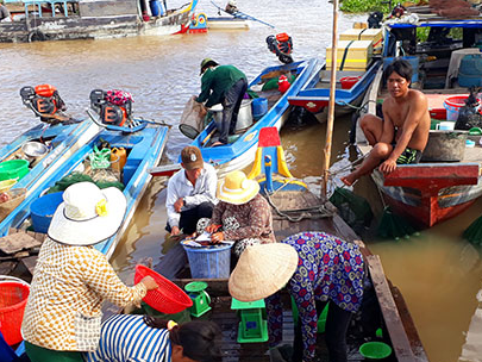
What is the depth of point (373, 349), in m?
3.719
